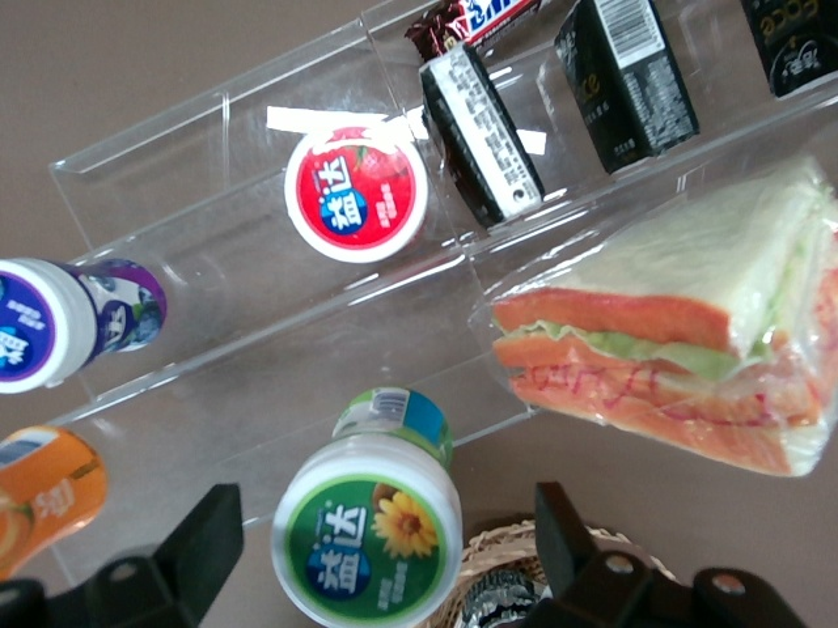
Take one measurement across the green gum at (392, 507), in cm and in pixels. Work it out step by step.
Real size: about 5.3 cm
Endpoints: (276, 507), (461, 507)
Apparent size = 461 - 276 = 185 px
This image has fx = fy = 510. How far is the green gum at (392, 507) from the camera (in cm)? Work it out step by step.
Distance = focal length * real size / apparent size = 510 * 5.3 / 185 = 14.6 cm
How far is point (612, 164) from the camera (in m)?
0.24
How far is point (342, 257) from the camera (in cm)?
19.4
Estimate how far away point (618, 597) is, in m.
0.09
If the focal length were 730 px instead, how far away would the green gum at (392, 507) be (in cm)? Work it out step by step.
Distance = focal length * real size / apparent size = 730 * 5.3 / 185 = 20.9 cm
